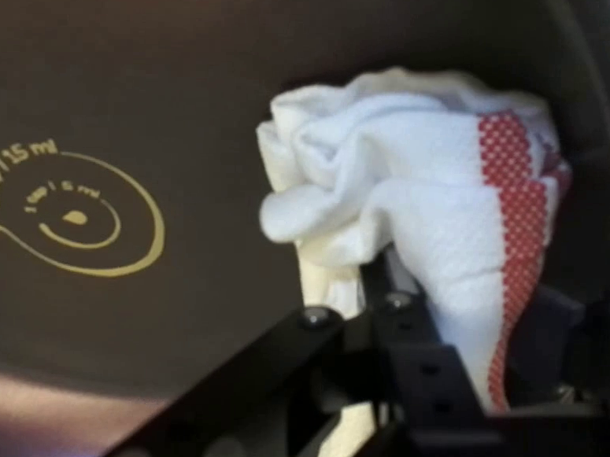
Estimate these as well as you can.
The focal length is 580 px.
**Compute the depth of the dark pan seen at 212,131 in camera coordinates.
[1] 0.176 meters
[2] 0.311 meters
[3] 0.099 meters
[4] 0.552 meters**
[1] 0.176 meters

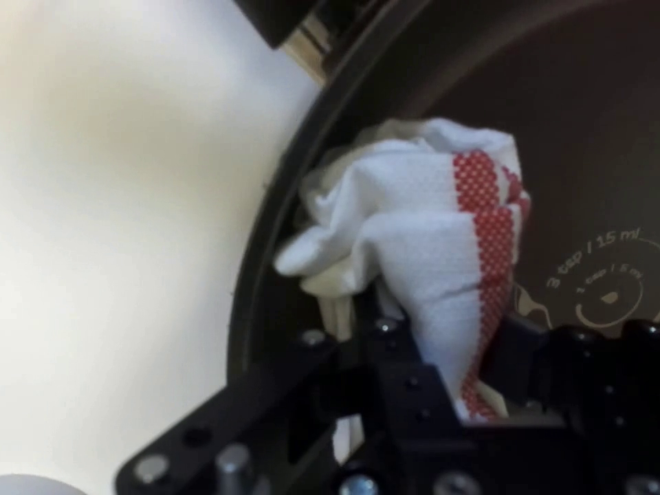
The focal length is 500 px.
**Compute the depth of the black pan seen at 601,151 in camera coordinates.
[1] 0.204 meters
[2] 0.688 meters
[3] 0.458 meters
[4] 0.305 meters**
[1] 0.204 meters

